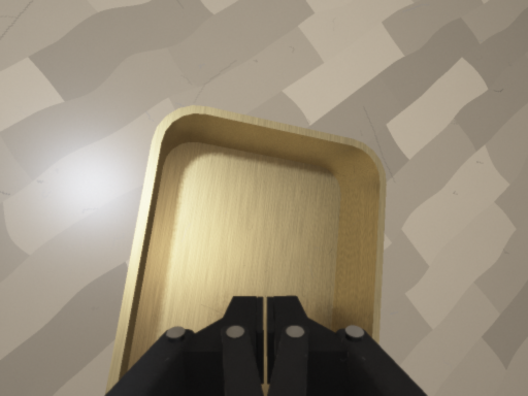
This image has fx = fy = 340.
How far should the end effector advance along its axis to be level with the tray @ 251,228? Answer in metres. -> About 0.070 m.
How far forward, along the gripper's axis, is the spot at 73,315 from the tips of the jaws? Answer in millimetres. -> Around 37 mm forward.
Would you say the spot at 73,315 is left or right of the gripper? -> It's left for the spot at 73,315.
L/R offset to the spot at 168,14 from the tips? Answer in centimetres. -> It's 5.3 cm to the left.
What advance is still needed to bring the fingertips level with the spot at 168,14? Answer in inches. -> Close to 4.4 in.
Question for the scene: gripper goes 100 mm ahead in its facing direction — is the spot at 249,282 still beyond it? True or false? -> false
